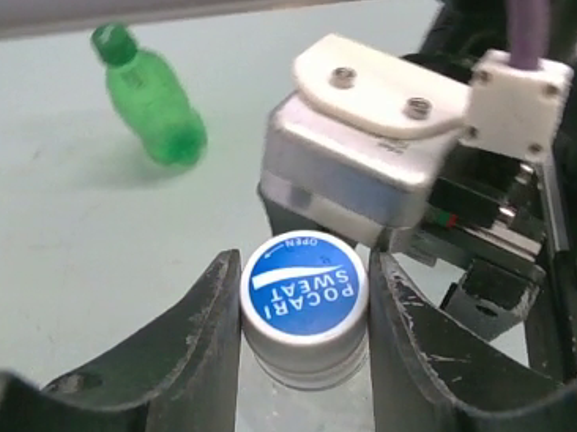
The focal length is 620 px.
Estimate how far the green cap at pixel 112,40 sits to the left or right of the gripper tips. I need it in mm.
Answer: Looks like 153 millimeters left.
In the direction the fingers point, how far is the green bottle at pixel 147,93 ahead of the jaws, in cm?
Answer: The green bottle at pixel 147,93 is 31.3 centimeters ahead.
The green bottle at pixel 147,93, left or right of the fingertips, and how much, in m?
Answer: Roughly 0.139 meters left.
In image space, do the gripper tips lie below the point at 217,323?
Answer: No.
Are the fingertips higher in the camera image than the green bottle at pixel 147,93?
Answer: No.
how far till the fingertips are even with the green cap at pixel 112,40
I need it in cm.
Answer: Close to 30.9 centimeters.
